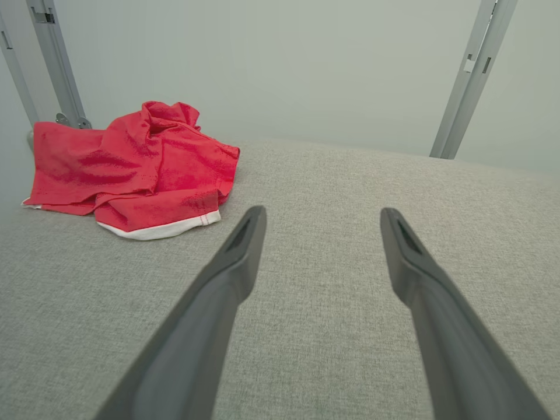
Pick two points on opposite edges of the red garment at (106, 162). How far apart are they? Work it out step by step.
Actual span ≈ 21.0 cm
Edges: (34, 152), (233, 182)
Span in pixels = √((233 - 34)² + (182 - 152)²) = 201 px
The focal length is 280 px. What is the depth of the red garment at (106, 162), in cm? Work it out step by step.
Depth = focal length · actual span / span in pixels = 280 · 21.0 / 201 = 29.3 cm
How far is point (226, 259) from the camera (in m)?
0.080
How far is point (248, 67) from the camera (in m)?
0.689
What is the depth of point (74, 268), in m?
0.215
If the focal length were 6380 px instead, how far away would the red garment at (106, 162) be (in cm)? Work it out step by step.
Depth = focal length · actual span / span in pixels = 6380 · 21.0 / 201 = 666.6 cm
